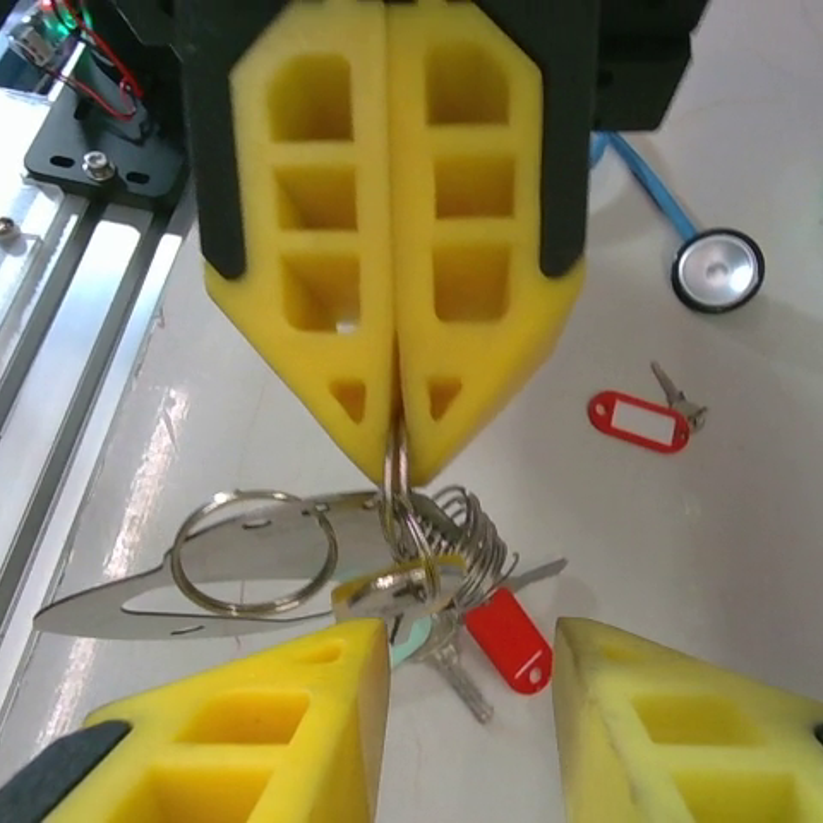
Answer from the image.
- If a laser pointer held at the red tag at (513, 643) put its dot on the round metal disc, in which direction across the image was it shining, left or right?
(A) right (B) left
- A
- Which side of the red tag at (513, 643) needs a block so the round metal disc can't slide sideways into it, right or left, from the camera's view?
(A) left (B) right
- B
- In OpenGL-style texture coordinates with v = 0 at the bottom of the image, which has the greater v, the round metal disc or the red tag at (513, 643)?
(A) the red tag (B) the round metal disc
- B
